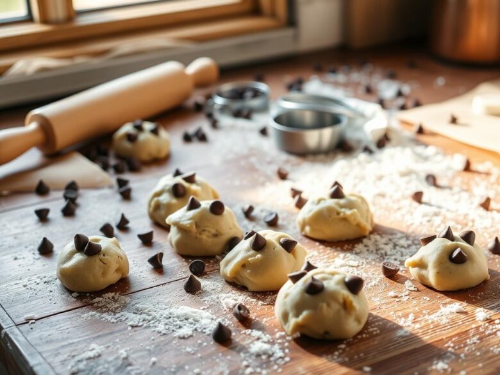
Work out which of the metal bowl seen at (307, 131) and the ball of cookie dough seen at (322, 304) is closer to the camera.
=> The ball of cookie dough
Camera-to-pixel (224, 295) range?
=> 61.8 cm
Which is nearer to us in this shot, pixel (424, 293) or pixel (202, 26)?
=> Pixel (424, 293)
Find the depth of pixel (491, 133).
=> 80.5 cm
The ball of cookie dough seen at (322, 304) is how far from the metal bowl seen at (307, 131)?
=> 22.2 cm
